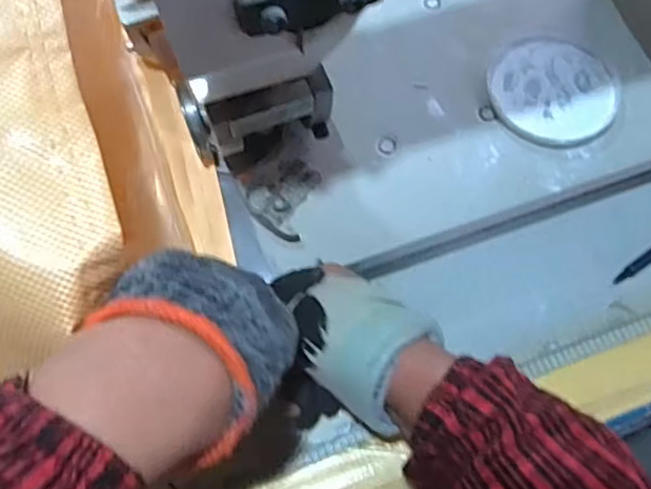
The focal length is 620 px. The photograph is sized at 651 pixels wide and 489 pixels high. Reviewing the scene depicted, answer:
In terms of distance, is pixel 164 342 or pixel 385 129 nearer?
pixel 164 342

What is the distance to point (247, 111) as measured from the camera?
34.5cm

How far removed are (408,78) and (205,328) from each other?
0.260 meters

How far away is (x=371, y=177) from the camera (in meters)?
0.412

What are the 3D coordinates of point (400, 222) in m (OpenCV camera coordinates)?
(0.049, -0.015, 0.404)

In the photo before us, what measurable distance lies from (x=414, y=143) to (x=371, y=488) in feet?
0.734

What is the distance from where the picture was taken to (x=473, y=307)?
1.445ft

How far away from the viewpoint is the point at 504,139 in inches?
16.51

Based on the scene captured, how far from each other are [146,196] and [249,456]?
18.1 centimetres

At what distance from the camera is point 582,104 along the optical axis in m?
0.426

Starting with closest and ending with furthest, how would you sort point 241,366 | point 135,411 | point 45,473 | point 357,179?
point 45,473, point 135,411, point 241,366, point 357,179

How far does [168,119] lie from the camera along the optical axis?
0.415 m

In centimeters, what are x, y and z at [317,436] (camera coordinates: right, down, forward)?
(-0.5, 12.4, 41.5)

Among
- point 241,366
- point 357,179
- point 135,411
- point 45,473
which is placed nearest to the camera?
point 45,473

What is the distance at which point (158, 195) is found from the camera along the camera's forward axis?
1.303 feet

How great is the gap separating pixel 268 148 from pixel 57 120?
15.9 centimetres

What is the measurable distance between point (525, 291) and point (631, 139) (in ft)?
0.420

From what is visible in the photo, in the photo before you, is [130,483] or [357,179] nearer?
[130,483]

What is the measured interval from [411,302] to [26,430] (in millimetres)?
276

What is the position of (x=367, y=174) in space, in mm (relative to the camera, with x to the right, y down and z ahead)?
(28, -48, 413)

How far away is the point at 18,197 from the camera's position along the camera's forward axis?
0.888ft

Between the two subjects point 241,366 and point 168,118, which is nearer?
point 241,366

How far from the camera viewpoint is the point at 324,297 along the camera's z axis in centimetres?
33.9
